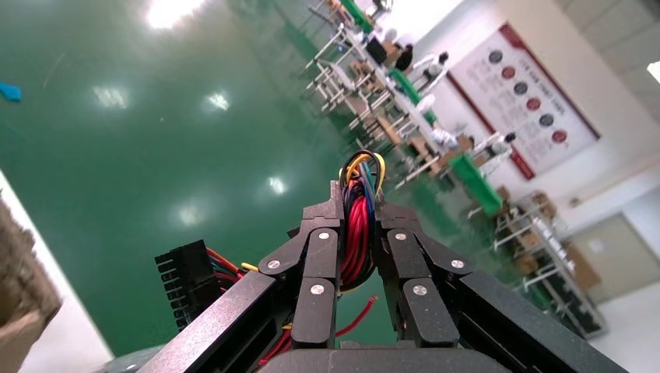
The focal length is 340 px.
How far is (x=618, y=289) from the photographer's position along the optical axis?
209.53 inches

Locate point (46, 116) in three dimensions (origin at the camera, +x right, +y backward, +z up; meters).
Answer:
(-1.123, -1.320, 0.292)

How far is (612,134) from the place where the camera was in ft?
17.767

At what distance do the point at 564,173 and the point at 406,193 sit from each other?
3499mm

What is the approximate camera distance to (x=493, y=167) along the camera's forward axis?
5426mm

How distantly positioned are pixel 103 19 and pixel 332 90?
8.244 feet

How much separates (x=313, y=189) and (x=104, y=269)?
1.560 metres

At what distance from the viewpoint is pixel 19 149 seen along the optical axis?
3.873ft

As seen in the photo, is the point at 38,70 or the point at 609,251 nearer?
the point at 38,70

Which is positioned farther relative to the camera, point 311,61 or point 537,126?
point 537,126

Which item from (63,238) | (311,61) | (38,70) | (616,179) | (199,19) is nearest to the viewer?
(63,238)

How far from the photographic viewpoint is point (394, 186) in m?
3.925

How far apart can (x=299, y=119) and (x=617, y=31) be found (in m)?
5.200

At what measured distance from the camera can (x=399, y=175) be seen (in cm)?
434.7

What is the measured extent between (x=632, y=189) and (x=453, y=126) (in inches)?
115.24

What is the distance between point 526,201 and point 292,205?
198.85 inches

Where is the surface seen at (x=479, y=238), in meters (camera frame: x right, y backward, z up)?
(2.359, -5.437, -0.768)

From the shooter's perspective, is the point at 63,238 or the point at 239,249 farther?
the point at 239,249

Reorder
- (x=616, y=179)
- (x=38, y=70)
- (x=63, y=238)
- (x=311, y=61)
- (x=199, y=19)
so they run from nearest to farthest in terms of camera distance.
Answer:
(x=63, y=238) < (x=38, y=70) < (x=199, y=19) < (x=311, y=61) < (x=616, y=179)

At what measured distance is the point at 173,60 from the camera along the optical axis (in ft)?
7.043

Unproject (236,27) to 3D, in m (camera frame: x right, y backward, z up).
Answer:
(-0.896, -3.180, 1.537)

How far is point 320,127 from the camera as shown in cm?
334.8

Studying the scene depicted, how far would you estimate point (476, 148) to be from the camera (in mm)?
5403
